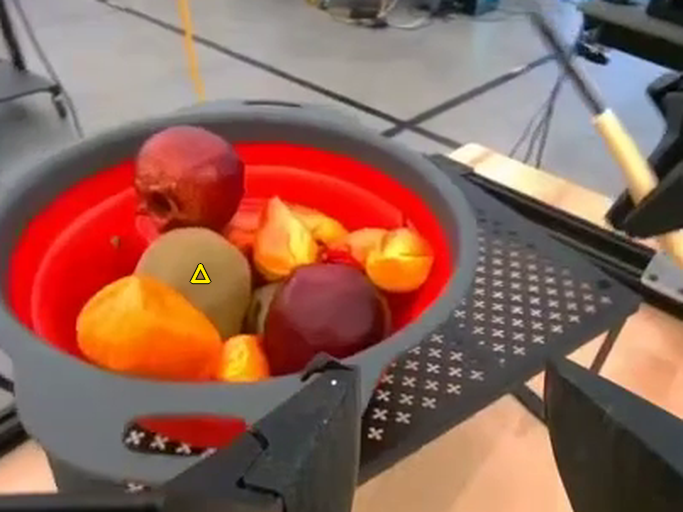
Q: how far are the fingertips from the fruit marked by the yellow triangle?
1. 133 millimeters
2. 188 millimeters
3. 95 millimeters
1. 133 millimeters
